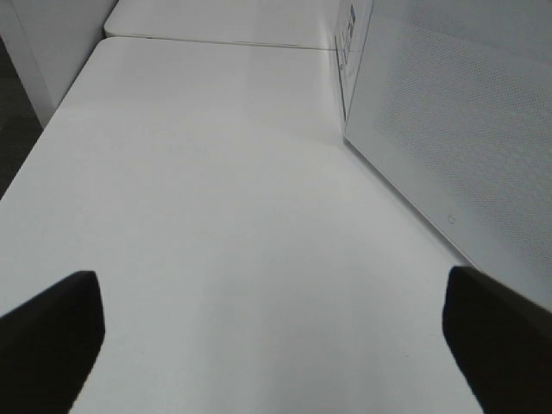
Of the pair point (69,65) and point (216,202), the one farther out is point (69,65).
The picture puts point (172,100) at a depth of 61.4 centimetres.
Seen from the camera, point (19,147) lies at a depth of 160.7 centimetres.
The distance of point (42,219) from point (19,147) is about 136.1 centimetres.
In the comparison between point (42,219) and point (369,348), the closer to the camera is point (369,348).
